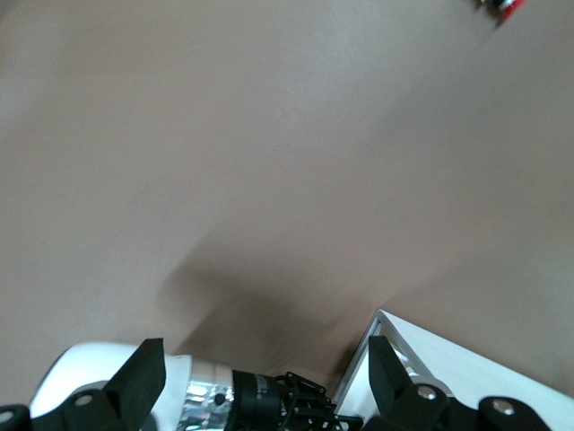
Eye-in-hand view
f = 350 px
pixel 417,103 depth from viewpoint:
481 millimetres.
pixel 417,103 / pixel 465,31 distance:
115 millimetres.
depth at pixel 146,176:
479 millimetres.
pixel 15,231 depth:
481 millimetres.
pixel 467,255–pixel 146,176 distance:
477 millimetres.
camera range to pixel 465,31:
470 millimetres.
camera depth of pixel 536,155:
496 millimetres.
